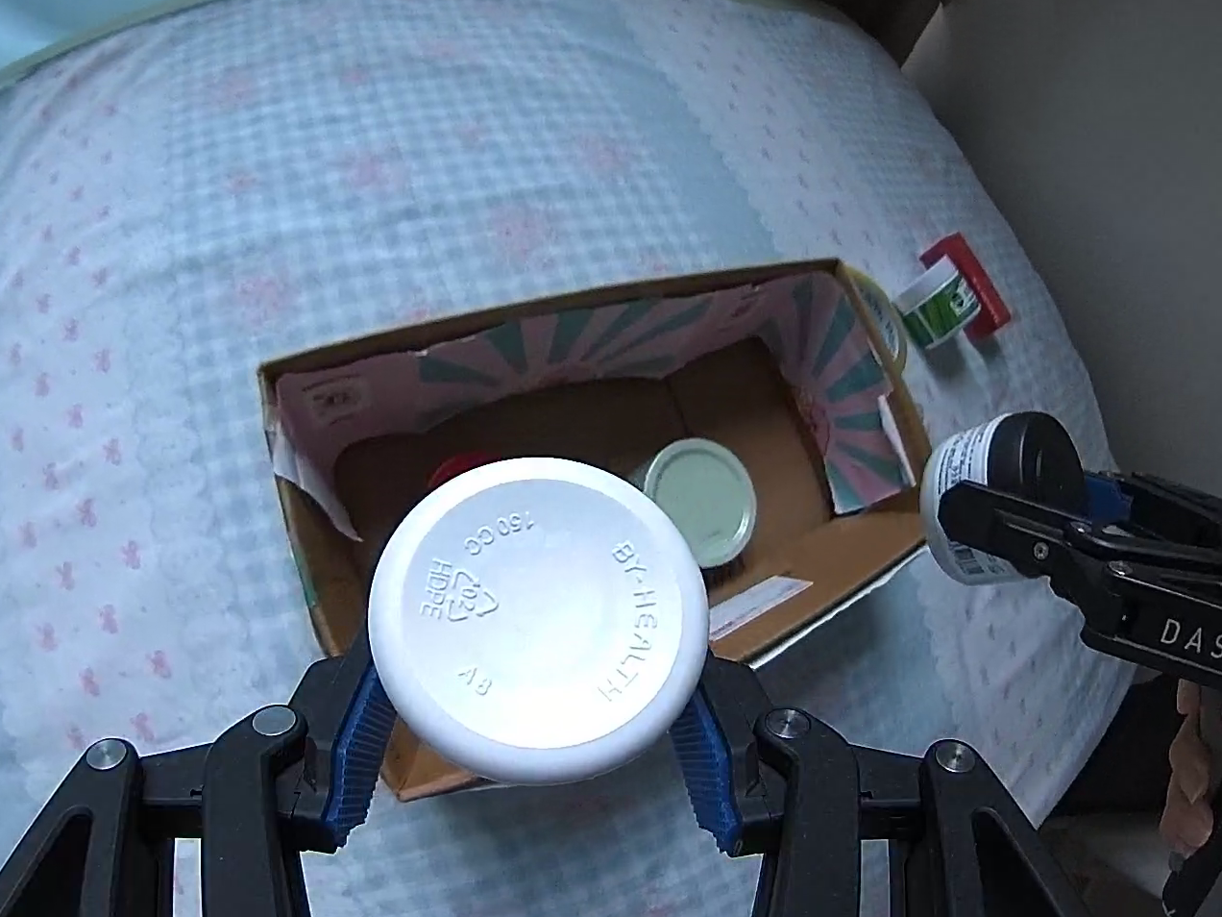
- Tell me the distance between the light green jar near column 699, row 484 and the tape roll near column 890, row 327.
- Approx. 235 mm.
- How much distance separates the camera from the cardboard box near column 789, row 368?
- Approx. 367 mm.
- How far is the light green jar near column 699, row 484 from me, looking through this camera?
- Approx. 307 mm.
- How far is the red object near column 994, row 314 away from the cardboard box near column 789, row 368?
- Approx. 285 mm.
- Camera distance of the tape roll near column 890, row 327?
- Approx. 390 mm.
